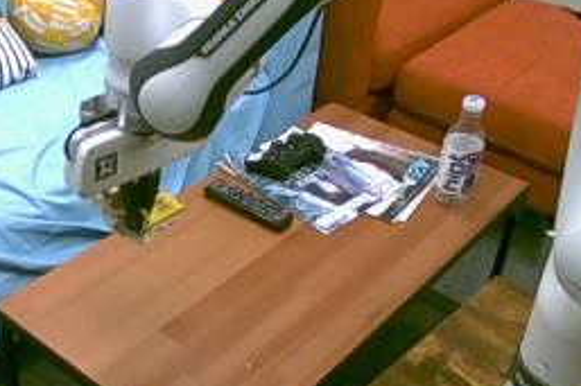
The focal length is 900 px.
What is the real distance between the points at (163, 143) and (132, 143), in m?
0.05
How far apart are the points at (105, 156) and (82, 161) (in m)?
0.03
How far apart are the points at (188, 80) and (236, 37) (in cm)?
6.3
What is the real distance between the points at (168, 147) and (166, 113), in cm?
21.7
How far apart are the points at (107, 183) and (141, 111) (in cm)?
18.0
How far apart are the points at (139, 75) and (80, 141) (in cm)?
15.3
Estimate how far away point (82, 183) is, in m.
1.02
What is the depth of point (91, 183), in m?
1.02
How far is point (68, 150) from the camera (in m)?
1.00
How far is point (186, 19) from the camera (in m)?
0.93
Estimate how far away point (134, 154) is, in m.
1.05
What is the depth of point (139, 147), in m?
1.05
